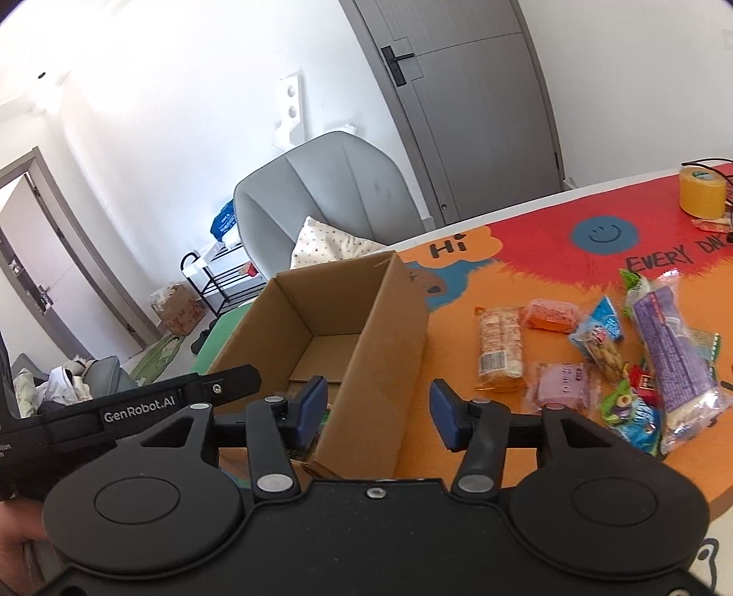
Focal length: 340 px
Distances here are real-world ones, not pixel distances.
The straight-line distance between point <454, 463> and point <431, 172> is 71.8 inches.
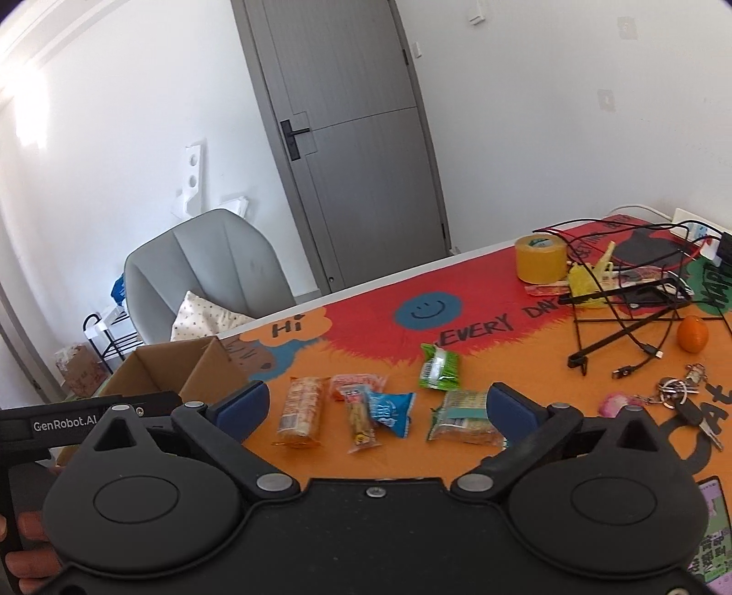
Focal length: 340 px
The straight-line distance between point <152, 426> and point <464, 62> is 58.7 inches.
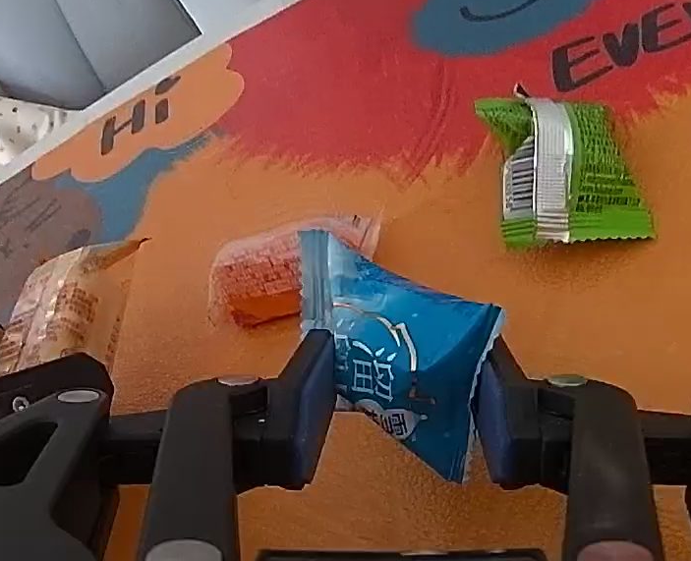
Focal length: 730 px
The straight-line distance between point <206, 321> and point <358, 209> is 2.7 inches.
